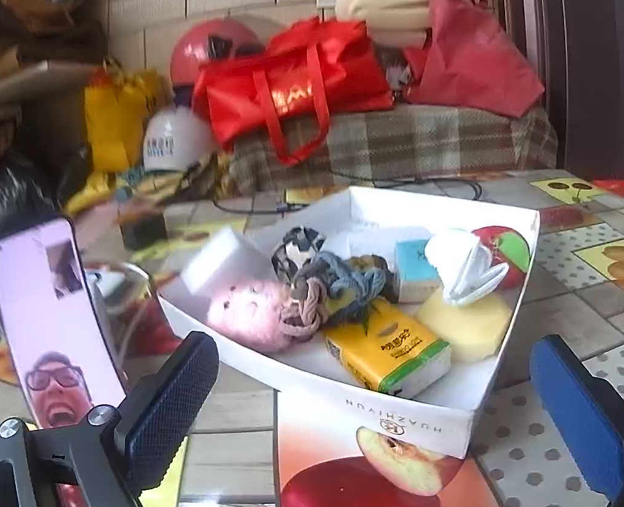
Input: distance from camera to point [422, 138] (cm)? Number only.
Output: 74.9
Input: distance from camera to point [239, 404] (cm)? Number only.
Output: 23.2
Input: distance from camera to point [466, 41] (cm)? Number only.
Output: 66.8
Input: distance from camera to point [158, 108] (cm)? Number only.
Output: 89.8
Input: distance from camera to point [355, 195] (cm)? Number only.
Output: 49.4
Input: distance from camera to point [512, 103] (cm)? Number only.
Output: 66.3
